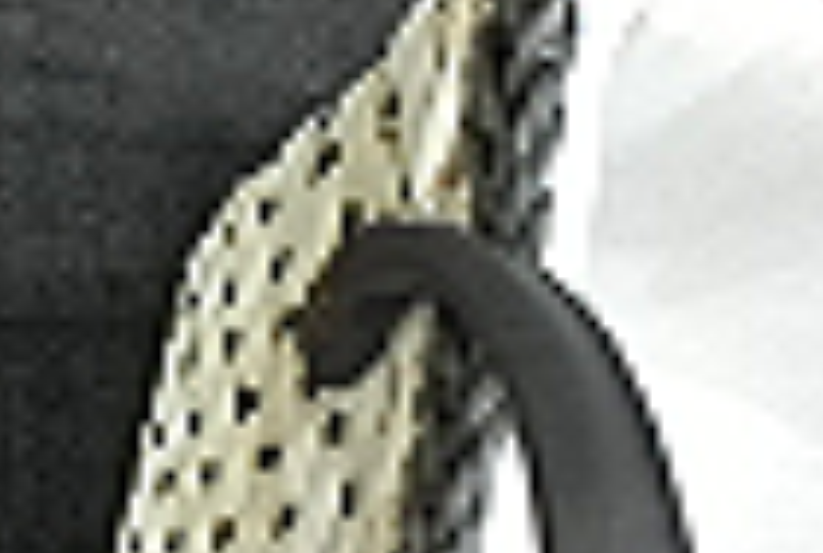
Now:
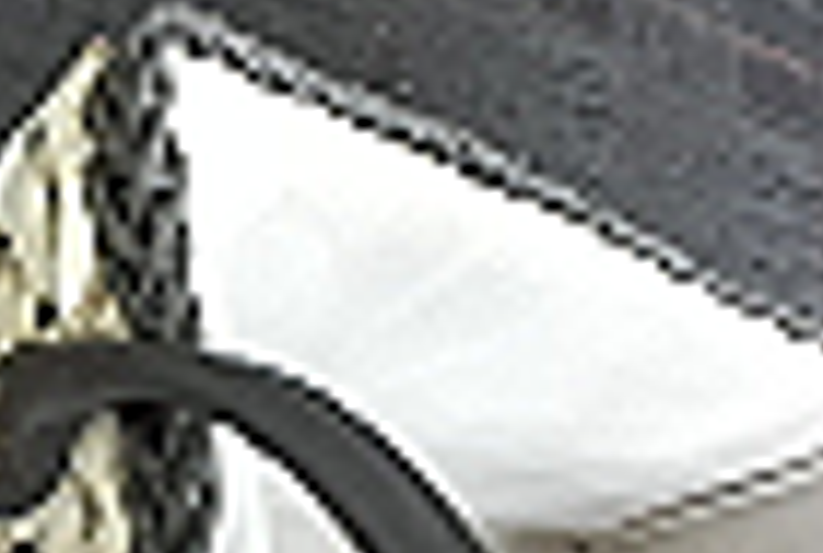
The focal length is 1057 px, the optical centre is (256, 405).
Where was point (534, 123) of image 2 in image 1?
out of view
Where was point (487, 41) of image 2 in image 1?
out of view
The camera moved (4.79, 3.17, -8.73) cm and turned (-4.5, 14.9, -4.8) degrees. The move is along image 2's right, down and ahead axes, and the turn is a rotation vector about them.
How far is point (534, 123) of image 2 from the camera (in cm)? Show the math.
In image 1: out of view, so can't triangulate
Depth by eye ≈ 62.4 cm
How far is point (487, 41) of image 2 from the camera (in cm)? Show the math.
In image 1: out of view, so can't triangulate
Depth by eye ≈ 60.4 cm
